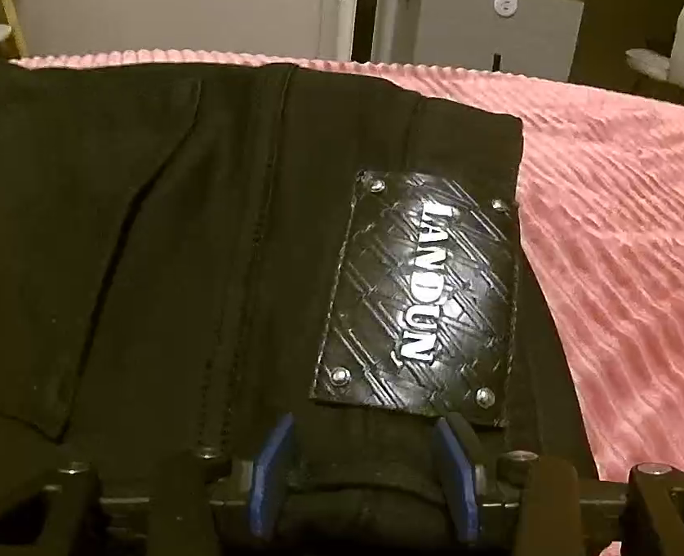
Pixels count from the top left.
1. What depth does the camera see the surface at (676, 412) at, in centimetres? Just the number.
21.8
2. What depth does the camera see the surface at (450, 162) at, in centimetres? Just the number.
19.5
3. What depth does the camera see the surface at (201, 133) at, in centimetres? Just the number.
22.8
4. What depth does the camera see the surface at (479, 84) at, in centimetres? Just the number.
51.1
